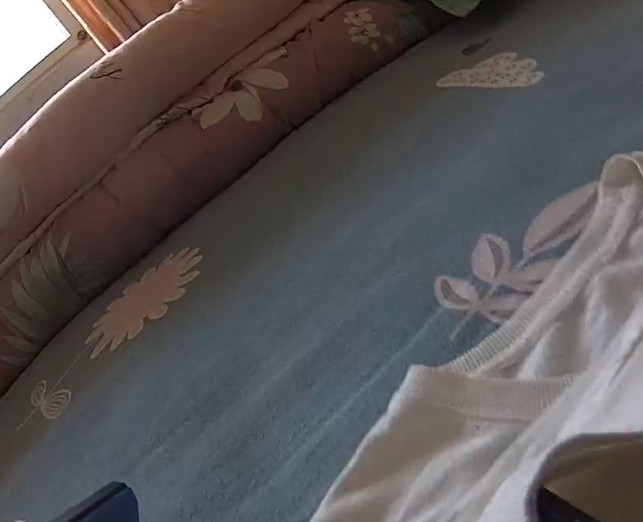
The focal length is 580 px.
[INFO] sensor-to-spot at (115, 346) distance: 51 cm
[INFO] sensor-to-spot at (435, 385) distance: 24 cm
[INFO] sensor-to-spot at (200, 163) distance: 69 cm
[INFO] sensor-to-spot at (322, 438) distance: 27 cm
[INFO] sensor-to-spot at (337, 5) distance: 76 cm
[INFO] sensor-to-spot at (450, 107) distance: 50 cm
[INFO] the spot at (83, 375) camera depth: 50 cm
